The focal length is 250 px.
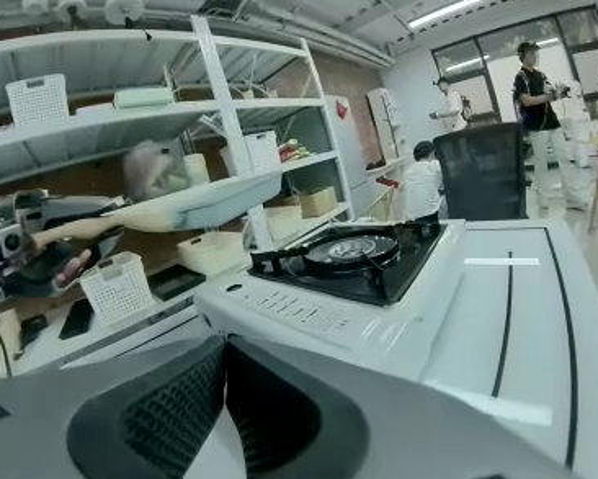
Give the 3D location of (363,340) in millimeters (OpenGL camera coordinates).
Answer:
(50, -76, -188)

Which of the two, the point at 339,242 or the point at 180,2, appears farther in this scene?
the point at 180,2

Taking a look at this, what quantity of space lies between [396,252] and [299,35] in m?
3.111

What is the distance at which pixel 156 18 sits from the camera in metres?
1.259

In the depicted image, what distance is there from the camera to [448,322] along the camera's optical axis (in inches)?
11.58

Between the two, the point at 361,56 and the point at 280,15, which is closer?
the point at 280,15

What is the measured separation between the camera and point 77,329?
27.81 inches

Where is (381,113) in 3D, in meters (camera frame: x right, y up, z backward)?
(1.475, 2.056, -3.928)

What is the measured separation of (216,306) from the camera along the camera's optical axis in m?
0.282

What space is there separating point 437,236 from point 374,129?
4516 mm

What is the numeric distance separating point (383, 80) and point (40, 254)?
6.225 metres

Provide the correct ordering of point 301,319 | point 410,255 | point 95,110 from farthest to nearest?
point 95,110
point 410,255
point 301,319

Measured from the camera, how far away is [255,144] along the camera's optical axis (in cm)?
135.9

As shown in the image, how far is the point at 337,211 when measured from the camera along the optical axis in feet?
6.189

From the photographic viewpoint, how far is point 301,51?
1656 mm

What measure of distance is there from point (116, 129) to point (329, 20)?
369.2cm

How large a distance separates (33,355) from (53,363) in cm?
11.2

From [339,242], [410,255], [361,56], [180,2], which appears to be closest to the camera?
[410,255]

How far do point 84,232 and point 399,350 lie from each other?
0.301 m

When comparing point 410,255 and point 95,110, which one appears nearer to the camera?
point 410,255

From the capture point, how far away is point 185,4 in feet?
4.376

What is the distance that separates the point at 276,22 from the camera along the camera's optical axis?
2.082 metres

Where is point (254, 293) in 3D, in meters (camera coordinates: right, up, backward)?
(-0.052, -0.066, -0.296)
